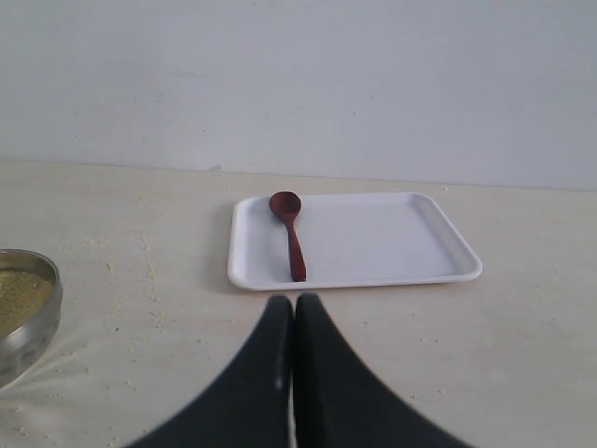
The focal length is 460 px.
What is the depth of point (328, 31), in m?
0.60
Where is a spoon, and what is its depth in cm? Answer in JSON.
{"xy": [284, 203], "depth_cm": 59.5}
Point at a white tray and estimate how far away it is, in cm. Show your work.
Pixel: (374, 238)
Endpoints: (230, 244), (461, 237)
Span in the image = √((461 - 230)² + (244 - 237)²) = 231 px
Actual span ≈ 26.3 cm
Distance = focal length × actual span / span in the image = 460 × 26.3 / 231 = 52.4 cm
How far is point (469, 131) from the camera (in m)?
0.64
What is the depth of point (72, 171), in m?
0.72
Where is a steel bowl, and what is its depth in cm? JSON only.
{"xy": [23, 345], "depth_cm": 32.7}
